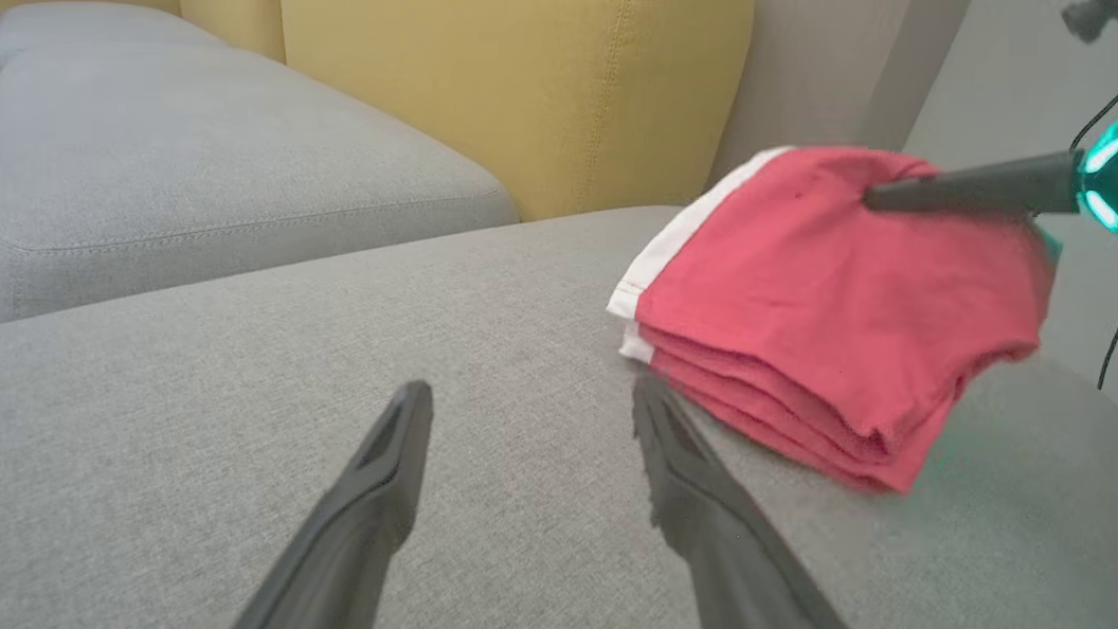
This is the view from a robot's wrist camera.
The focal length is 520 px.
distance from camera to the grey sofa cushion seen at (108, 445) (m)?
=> I'd estimate 0.192m.
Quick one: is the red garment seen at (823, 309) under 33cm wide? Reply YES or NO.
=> YES
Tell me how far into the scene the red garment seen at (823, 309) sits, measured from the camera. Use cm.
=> About 23.7cm from the camera.
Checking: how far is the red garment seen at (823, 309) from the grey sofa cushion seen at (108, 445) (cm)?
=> Somewhere around 30.5cm.
